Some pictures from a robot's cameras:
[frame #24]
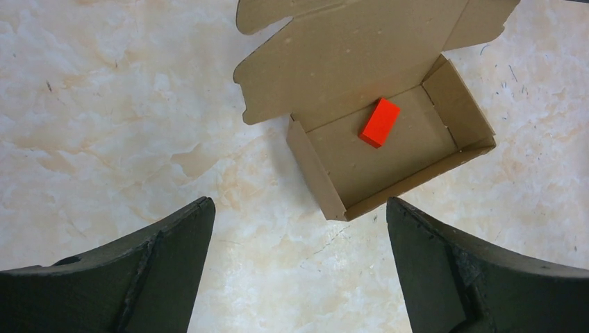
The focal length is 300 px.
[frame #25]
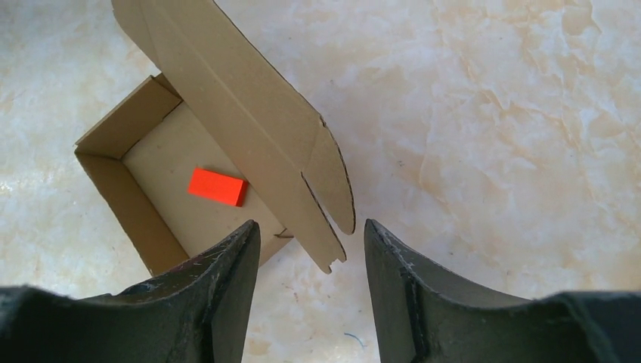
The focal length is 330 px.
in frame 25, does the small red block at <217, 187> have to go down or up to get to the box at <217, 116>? up
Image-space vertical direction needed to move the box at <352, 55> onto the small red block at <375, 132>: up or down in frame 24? down
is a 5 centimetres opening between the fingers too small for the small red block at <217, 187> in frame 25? no
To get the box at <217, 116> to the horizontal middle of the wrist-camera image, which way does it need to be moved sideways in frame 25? right
